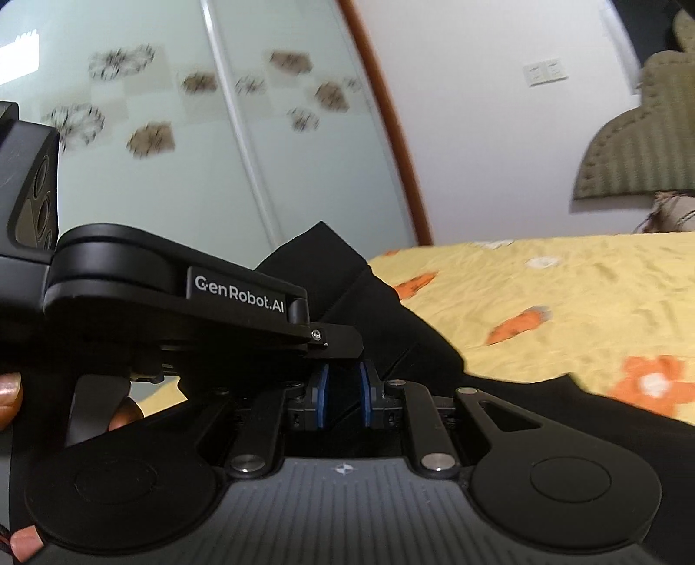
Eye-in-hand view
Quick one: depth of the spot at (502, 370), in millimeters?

292 millimeters

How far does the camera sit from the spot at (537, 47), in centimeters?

86.3 centimeters

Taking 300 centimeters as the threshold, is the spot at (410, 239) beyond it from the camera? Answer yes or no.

No

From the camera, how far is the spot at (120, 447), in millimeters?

52 millimeters

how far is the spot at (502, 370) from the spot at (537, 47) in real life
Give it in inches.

54.0 inches

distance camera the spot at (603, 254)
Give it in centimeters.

44.7 centimeters

